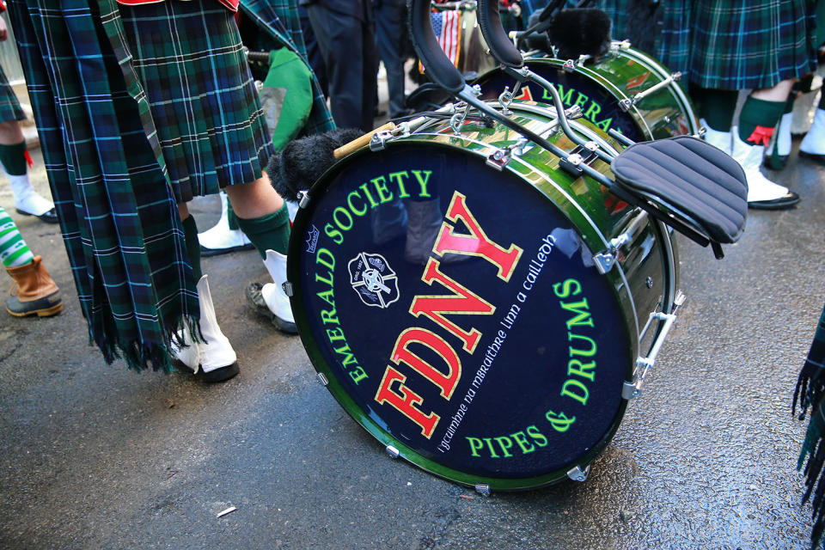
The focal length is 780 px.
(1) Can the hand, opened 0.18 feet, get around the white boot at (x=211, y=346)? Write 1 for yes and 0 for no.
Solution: 0
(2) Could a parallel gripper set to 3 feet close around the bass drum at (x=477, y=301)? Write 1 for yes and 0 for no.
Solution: 1
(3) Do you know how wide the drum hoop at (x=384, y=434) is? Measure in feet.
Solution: approximately 2.3 feet
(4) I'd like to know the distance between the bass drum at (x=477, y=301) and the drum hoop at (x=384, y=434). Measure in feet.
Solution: approximately 1.3 feet
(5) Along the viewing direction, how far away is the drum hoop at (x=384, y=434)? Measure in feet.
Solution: approximately 5.0 feet
